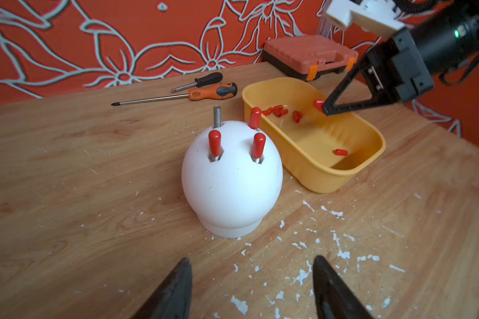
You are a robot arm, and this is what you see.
From the fingertips, the distance to the yellow tray near (x=308, y=141) comes to 326 mm.
Only counting the approach direction, the orange-handled screwdriver near (x=223, y=90) is forward of the fingertip plane by 389 mm.
For the fingers to line up with the orange-handled screwdriver near (x=223, y=90), the hand should shift 61 mm to the left.
To face the orange-handled screwdriver near (x=223, y=90) head-on, the arm should shift in its camera frame up.
